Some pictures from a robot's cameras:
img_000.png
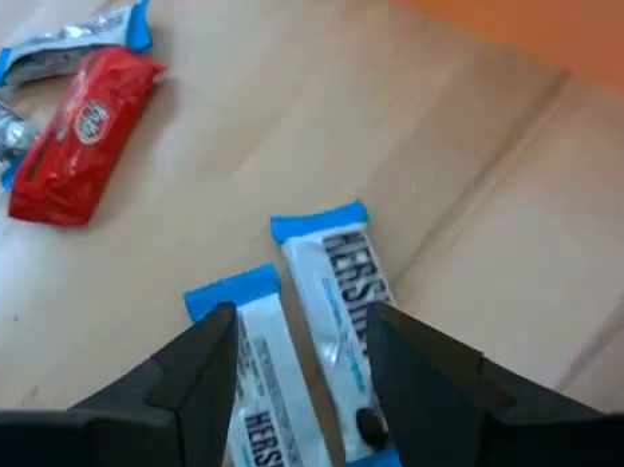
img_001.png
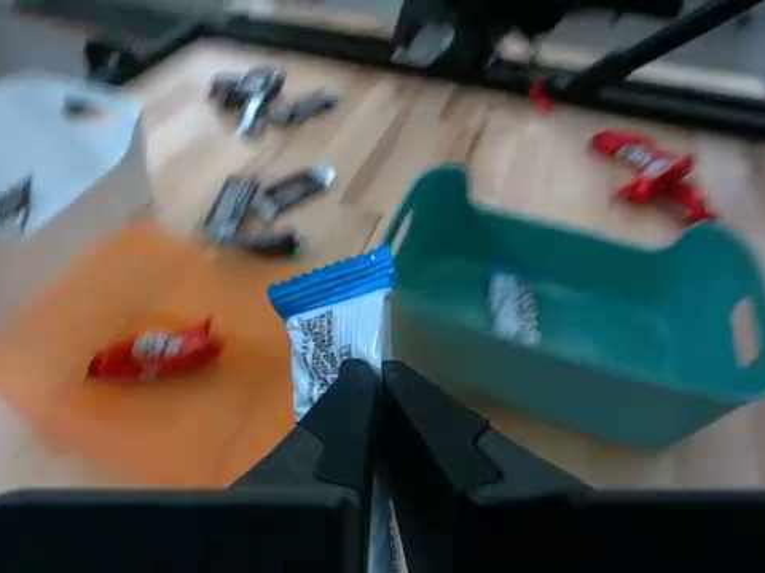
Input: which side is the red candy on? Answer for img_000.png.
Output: left
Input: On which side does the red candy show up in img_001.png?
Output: left
